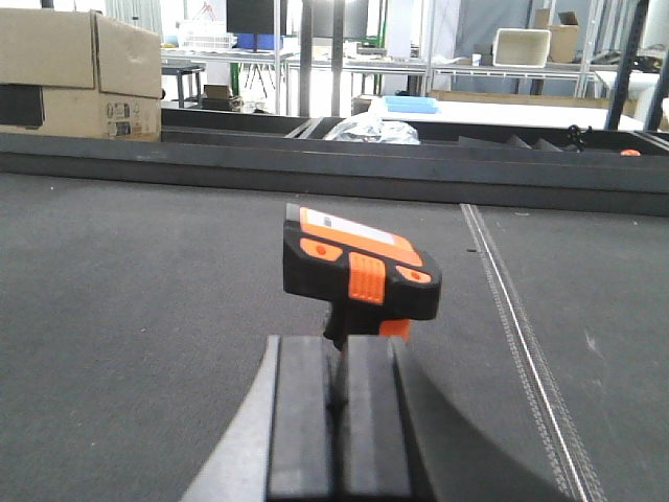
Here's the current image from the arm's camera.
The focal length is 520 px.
(1) What is the distance between the camera and the surface at 432,370? A rough figure will do. Spell it out.
Solution: nineteen inches
(2) How much is the distance from the surface at 576,294 to the surface at 618,256? A rough figure will do. Spell it out.
Solution: six inches
(3) Could you check which is nearer to the camera, the surface at 576,294 or the surface at 478,168?
Solution: the surface at 576,294
